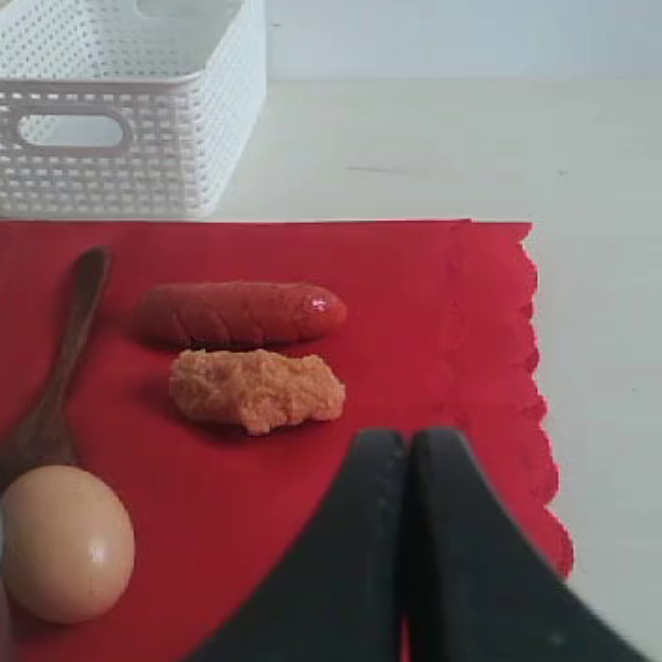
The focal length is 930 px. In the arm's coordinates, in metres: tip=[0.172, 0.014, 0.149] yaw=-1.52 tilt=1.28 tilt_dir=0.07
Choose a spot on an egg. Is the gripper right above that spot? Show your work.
Egg: at (63, 540)
Spot straight below the gripper: below the picture
Error right in the picture ≈ -0.111 m
Error up in the picture ≈ 0.101 m
Picture right, in the arm's axes = (cos(yaw), sin(yaw)) = (cos(-1.52), sin(-1.52)) = (0.051, -0.999)
Picture up, in the arm's axes = (-sin(yaw), cos(yaw)) = (0.999, 0.051)
Move = error right × picture right + error up × picture up = -0.111 × (0.051, -0.999) + 0.101 × (0.999, 0.051) = (0.095, 0.116) m
Goal = tip + move = (0.172, 0.014) + (0.095, 0.116) = (0.267, 0.130) m
Distance to move = √(0.095² + 0.116²) = 0.150 m
Lined up (within 0.02 m)? 0.150 ≥ 0.02, so no
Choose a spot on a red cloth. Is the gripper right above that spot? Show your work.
Red cloth: at (425, 278)
Spot straight below the gripper: below the picture
Error right in the picture ≈ 0.005 m
Error up in the picture ≈ 0.274 m
Picture right, in the arm's axes = (cos(yaw), sin(yaw)) = (cos(-1.52), sin(-1.52)) = (0.051, -0.999)
Picture up, in the arm's axes = (-sin(yaw), cos(yaw)) = (0.999, 0.051)
Move = error right × picture right + error up × picture up = 0.005 × (0.051, -0.999) + 0.274 × (0.999, 0.051) = (0.274, 0.009) m
Goal = tip + move = (0.172, 0.014) + (0.274, 0.009) = (0.446, 0.023) m
Distance to move = √(0.274² + 0.009²) = 0.274 m
Lined up (within 0.02 m)? 0.274 ≥ 0.02, so no
